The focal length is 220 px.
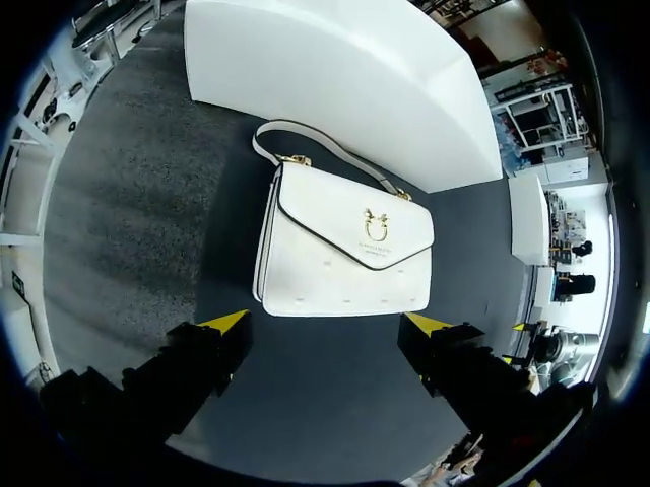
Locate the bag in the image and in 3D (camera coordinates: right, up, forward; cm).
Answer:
(345, 245), at (1.9, -0.3, 18.8)

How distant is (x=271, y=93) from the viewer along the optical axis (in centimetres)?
16.8

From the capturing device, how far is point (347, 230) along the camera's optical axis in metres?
0.191

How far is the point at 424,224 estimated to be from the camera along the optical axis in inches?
9.49

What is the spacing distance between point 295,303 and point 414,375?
32.9cm

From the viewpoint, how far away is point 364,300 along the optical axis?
0.198 metres

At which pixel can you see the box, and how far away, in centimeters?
[335,71], 13.3 centimeters

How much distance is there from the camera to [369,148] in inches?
9.52

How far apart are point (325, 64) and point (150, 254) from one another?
243 mm

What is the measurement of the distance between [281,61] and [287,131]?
11.1 cm

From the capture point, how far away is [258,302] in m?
0.221

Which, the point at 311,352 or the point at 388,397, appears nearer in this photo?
the point at 311,352

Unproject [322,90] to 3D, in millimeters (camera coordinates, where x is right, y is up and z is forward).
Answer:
(-2, 135, 158)

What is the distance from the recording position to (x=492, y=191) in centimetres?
50.0

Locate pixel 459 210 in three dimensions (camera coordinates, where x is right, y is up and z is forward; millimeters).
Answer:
(288, 67, 391)

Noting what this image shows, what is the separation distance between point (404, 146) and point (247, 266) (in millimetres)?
221

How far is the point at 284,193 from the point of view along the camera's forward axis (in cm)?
17.0

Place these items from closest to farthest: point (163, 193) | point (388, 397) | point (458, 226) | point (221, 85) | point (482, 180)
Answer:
1. point (221, 85)
2. point (163, 193)
3. point (482, 180)
4. point (388, 397)
5. point (458, 226)

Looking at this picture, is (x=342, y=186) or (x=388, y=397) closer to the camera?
(x=342, y=186)
